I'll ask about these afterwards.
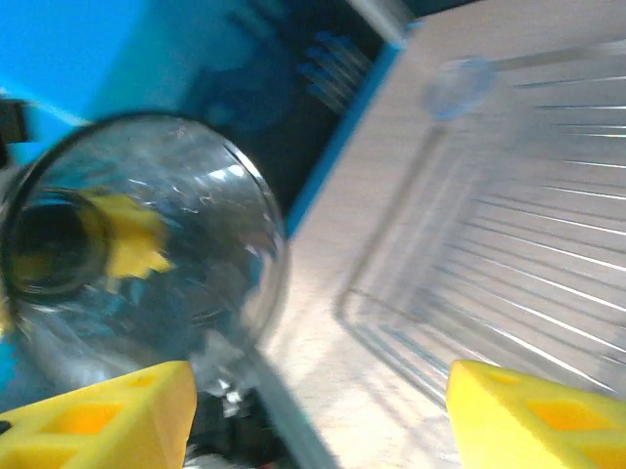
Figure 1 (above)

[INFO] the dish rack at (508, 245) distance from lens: 41.1 cm
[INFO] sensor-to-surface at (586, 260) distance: 34.7 cm
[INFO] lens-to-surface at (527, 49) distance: 50.6 cm
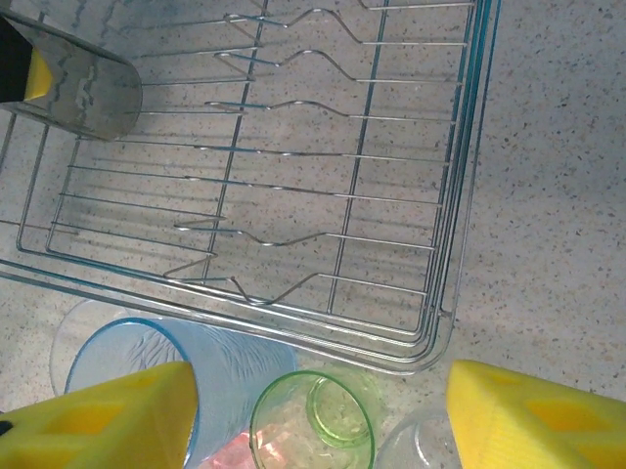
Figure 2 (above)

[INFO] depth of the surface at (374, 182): 30.2 cm
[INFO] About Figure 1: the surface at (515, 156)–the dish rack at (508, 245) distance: 11.6 cm
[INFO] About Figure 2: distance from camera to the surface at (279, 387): 22.7 cm
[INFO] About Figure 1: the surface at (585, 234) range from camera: 35.7 cm
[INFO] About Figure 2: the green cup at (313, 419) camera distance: 28.6 cm
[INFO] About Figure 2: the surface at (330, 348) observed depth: 29.2 cm
